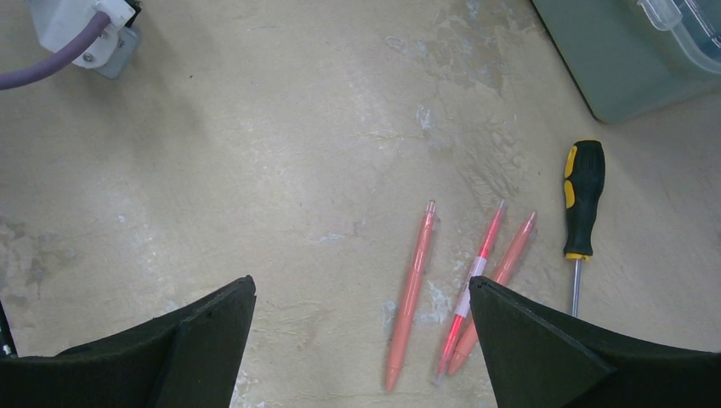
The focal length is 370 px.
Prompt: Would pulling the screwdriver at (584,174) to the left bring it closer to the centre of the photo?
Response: Yes

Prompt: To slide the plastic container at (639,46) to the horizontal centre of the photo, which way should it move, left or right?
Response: Left

